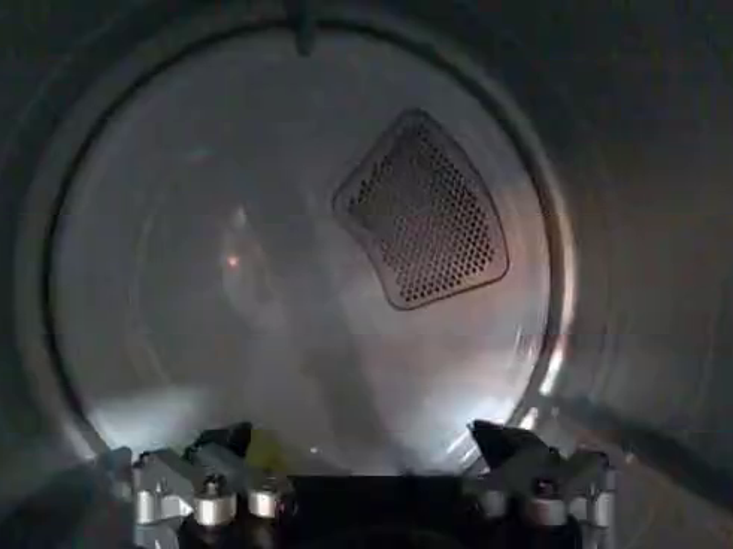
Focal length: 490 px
(1) How far is pixel (x=230, y=146) from where the picture was taken? [inches]
Solution: 22.7 inches
(2) Give a pixel on the perforated vent, and its distance along the optical axis in inches. Not visible? Then just say n/a.
Solution: (x=423, y=209), 25.0 inches
